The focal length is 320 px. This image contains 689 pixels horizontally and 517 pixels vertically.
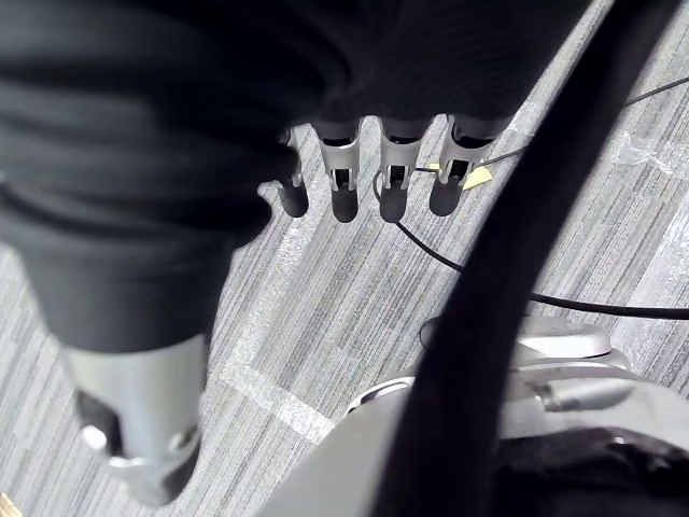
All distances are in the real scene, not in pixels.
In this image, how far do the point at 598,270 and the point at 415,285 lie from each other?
1.086ft

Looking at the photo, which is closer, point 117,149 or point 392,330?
point 117,149

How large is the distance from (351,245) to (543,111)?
0.465 metres

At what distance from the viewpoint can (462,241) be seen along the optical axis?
2.140 feet

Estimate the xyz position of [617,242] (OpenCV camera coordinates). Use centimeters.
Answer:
(51.7, -5.2, 59.4)

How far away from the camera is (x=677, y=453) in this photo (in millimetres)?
88

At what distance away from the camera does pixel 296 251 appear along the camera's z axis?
721 mm

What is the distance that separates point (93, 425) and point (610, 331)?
2.548 feet

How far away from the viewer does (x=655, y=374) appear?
0.577 metres

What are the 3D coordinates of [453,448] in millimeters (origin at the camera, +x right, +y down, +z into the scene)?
(25, 38, 69)

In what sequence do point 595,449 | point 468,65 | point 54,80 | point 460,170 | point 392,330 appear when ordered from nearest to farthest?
point 54,80 → point 468,65 → point 595,449 → point 460,170 → point 392,330

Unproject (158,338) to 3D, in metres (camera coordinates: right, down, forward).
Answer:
(-0.032, 0.012, 0.058)

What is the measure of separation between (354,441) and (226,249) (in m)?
0.074

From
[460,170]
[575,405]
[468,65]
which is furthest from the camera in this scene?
[460,170]

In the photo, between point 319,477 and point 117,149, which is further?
point 319,477

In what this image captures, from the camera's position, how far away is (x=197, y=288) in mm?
59

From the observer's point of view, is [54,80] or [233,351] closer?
[54,80]

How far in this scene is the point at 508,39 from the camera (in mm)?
62

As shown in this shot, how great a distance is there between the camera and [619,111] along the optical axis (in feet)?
0.237

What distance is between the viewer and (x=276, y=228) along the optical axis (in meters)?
0.732

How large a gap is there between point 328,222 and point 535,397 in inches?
24.15

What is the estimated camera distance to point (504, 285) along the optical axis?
6.8 centimetres

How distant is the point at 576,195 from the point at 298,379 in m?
0.710
